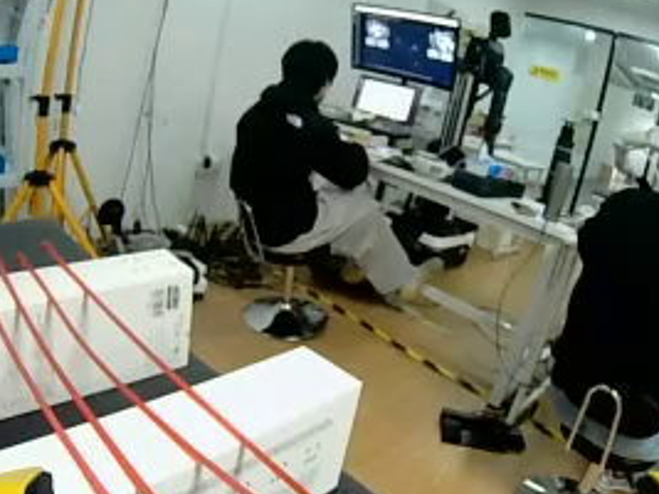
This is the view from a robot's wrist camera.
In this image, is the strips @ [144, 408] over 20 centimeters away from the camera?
yes
